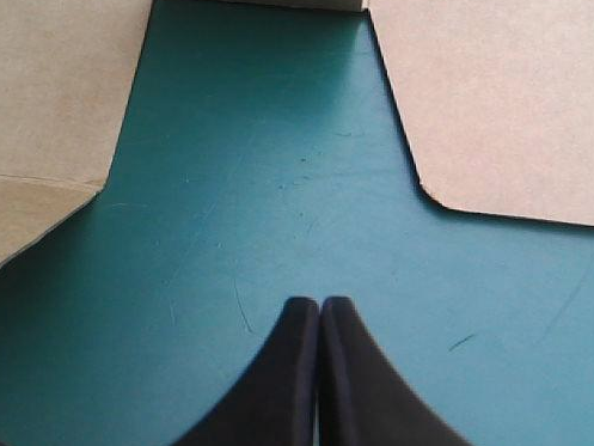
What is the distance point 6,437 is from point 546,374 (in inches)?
7.61

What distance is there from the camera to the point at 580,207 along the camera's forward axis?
0.245 m

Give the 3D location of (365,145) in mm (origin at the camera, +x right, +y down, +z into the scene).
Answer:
(29, -33, 252)

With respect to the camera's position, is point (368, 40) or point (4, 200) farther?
point (368, 40)

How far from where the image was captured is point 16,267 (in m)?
0.232

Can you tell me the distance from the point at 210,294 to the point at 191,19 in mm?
129

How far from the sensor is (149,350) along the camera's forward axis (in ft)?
0.730

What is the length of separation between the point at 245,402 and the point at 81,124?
201 mm

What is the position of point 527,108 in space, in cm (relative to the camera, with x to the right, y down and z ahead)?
(10.3, -5.1, 25.9)

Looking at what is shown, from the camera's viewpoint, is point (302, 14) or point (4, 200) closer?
point (4, 200)

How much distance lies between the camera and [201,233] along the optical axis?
0.779ft

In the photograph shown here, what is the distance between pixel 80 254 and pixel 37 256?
0.052 ft

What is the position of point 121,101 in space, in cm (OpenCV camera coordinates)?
(-7.6, -5.3, 25.6)

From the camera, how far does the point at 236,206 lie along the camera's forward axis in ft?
0.792

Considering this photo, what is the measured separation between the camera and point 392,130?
0.254 meters

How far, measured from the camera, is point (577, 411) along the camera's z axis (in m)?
0.219

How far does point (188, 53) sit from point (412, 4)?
10.9 cm

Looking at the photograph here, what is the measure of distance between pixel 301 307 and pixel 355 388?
0.029m

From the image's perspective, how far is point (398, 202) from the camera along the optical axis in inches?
9.59

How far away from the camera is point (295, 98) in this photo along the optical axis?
10.18 inches
